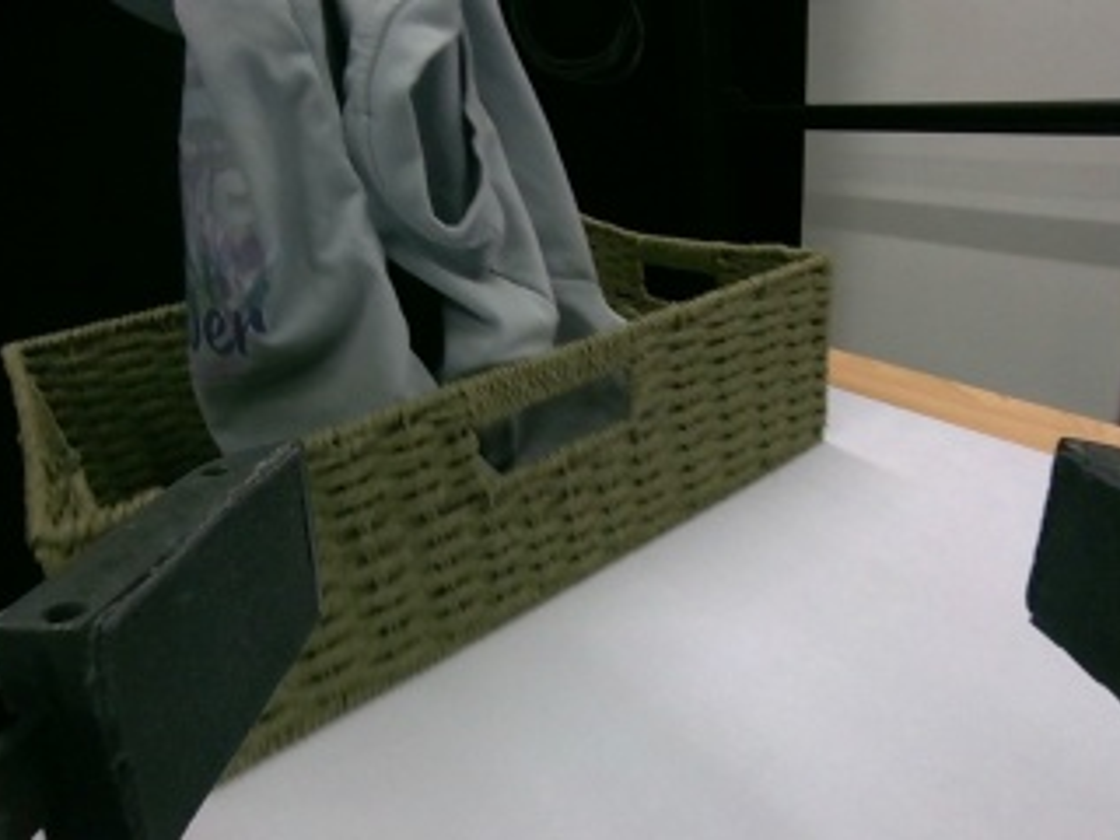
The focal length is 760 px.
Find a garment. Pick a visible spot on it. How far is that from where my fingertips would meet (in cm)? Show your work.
Where the fingertips would meet: pixel (664, 463), depth ≈ 11.2 cm
Garment: pixel (376, 183), depth ≈ 28.7 cm
Ahead = object depth - fingertip depth = 28.7 - 11.2 = 17.5 cm
Right of the fingertips ≈ -9.5 cm
Down from the fingertips ≈ -9.6 cm
Distance = √(ahead² + right² + down²) = √(17.5² + (-9.5)² + (-9.6)²) = 22.1 cm
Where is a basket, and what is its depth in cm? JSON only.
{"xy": [453, 540], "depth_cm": 32.0}
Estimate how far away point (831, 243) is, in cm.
170.9
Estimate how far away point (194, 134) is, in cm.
27.5
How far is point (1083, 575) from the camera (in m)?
0.09
